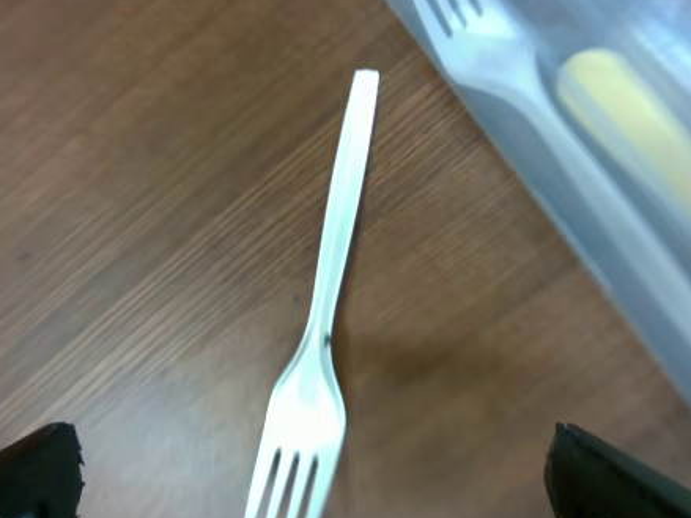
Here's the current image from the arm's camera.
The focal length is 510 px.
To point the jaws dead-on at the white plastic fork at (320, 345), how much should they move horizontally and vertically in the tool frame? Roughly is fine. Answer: right 2mm, then down 30mm
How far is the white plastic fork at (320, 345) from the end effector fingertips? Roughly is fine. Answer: 82mm
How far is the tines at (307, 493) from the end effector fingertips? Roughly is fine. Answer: 86mm
